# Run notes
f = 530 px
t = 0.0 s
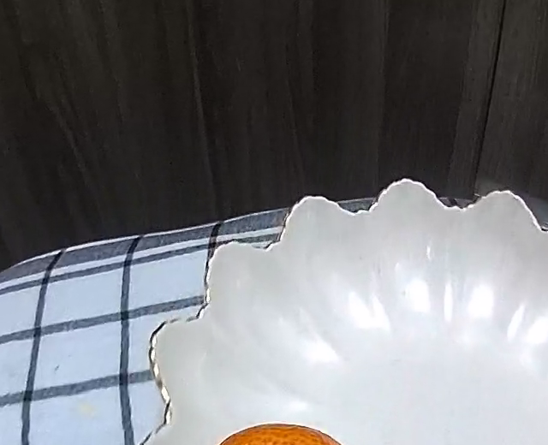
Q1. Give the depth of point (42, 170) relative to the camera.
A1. ~54.2 centimeters

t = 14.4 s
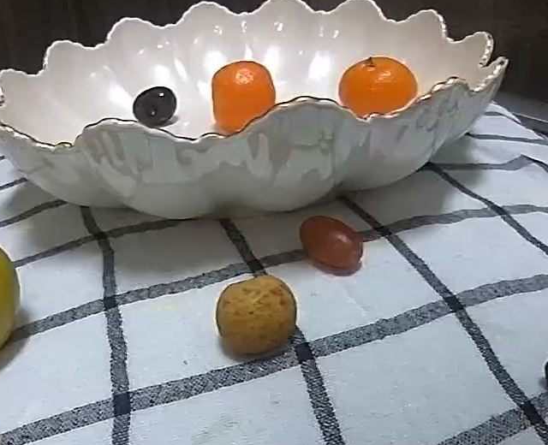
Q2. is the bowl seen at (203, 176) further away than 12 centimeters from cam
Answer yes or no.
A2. yes

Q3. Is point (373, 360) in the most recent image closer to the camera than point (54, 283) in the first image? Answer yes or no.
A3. yes

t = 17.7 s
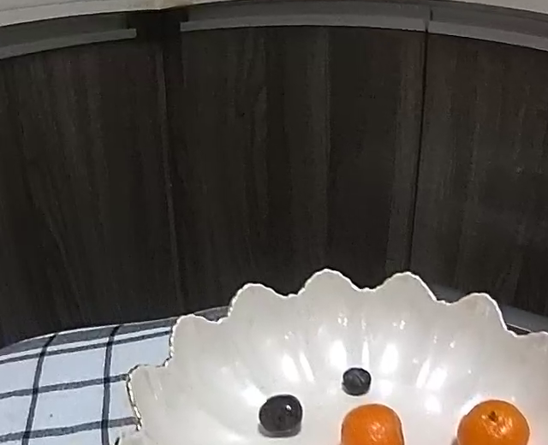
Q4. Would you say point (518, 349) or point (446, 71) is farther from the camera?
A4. point (446, 71)

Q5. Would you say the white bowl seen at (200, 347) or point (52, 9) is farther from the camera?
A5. point (52, 9)

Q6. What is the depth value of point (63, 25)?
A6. ~59.6 centimeters

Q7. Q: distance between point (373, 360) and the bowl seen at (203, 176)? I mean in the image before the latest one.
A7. ~8.8 centimeters

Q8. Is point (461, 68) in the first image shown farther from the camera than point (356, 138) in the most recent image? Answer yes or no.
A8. no

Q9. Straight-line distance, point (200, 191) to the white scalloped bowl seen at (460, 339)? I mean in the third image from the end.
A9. ~56.1 centimeters

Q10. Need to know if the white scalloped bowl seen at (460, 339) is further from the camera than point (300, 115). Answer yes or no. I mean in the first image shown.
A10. no

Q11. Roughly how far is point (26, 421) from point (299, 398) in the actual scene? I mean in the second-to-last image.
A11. ~8.8 centimeters

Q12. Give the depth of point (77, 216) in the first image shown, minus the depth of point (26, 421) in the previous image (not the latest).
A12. 45.7 centimeters

